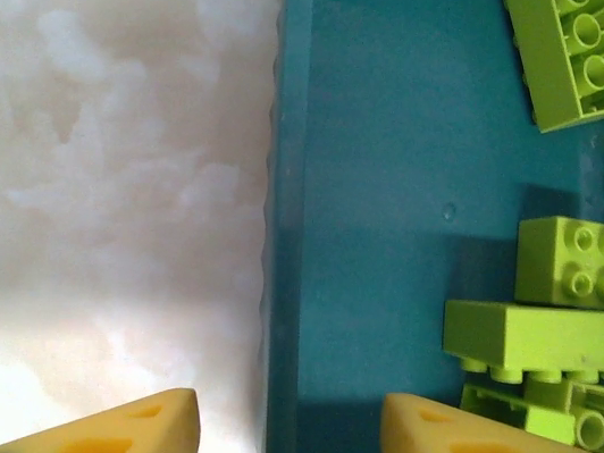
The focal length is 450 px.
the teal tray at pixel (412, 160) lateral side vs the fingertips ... right
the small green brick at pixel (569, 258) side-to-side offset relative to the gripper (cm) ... 10.0 to the right
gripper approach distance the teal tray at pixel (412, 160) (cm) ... 9.6
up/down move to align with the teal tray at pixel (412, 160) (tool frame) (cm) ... 2.9 up
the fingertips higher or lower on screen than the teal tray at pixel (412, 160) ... lower
